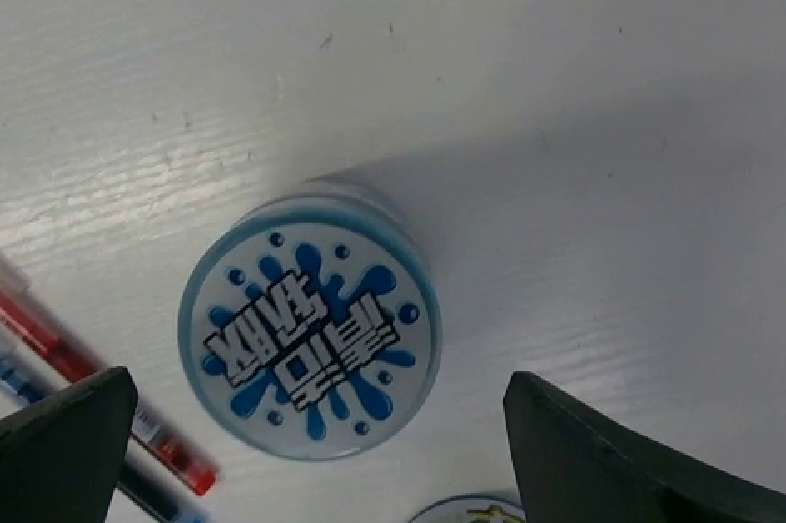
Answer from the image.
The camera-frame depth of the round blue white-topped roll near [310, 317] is 15.4 cm.
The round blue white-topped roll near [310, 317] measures 6.4 cm across.
